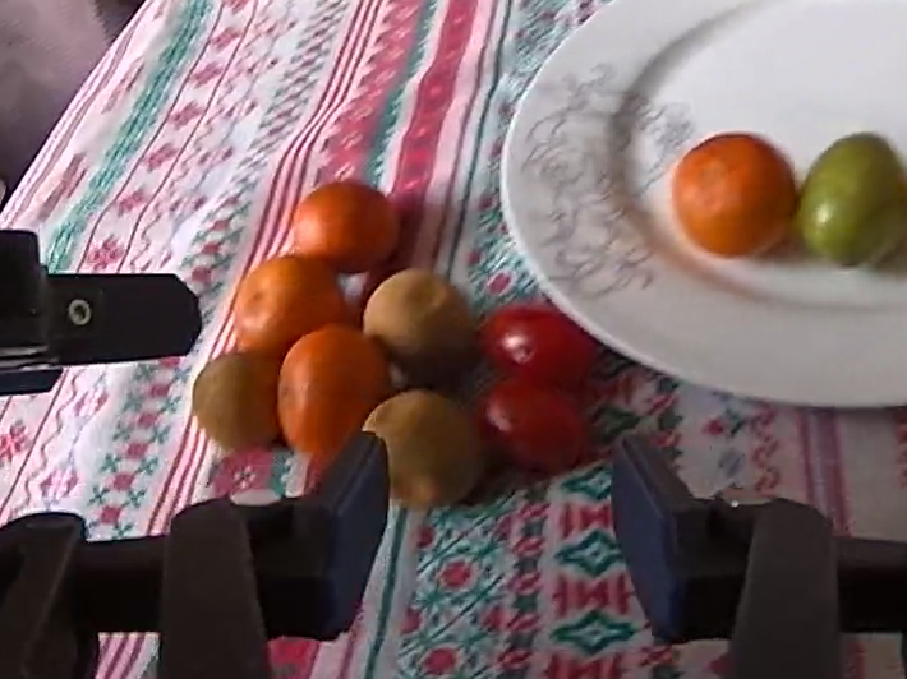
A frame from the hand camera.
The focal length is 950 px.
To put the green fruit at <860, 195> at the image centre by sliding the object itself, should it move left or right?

Left.

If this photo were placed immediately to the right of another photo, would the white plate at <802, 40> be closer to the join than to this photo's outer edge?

No.

